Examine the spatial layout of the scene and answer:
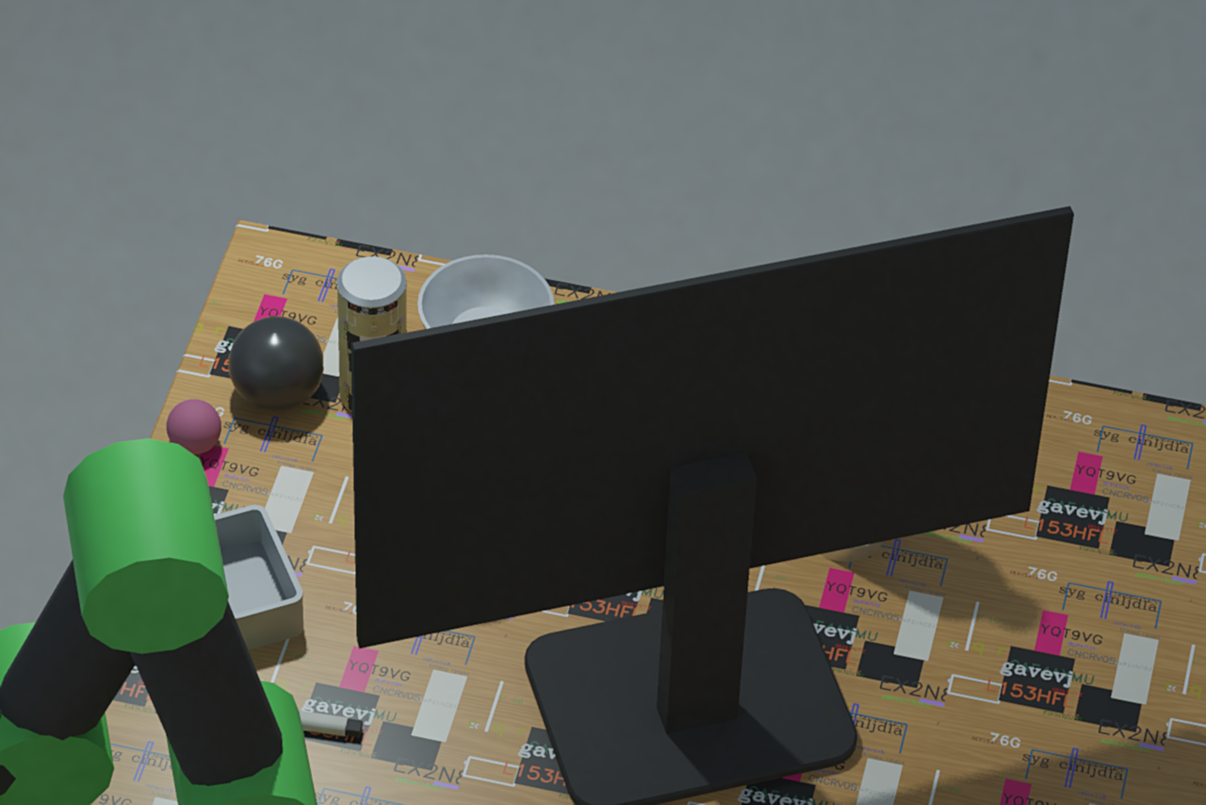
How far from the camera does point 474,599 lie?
10.550 feet

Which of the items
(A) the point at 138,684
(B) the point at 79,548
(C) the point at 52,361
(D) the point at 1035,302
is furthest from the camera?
(C) the point at 52,361

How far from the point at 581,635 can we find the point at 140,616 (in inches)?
22.05

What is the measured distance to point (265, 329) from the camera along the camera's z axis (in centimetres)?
352.4

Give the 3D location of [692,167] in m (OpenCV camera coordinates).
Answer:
(0.095, -0.247, 4.790)

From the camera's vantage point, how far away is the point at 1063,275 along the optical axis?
3137 millimetres

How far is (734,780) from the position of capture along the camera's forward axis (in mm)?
3326

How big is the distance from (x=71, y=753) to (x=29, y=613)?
1.208 metres

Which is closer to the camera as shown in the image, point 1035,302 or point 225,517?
point 1035,302

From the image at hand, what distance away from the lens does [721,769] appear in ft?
10.928

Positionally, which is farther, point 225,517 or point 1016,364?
point 225,517

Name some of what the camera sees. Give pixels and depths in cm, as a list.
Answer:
- plug (331, 724): 334.8 cm

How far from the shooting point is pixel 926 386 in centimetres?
318.4

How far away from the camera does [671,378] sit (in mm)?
3099

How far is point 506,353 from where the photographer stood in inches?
119.42

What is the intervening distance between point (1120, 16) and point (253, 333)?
1.702 m

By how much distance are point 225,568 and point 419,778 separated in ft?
0.806

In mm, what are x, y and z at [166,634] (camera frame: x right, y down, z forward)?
(-282, 150, 2948)
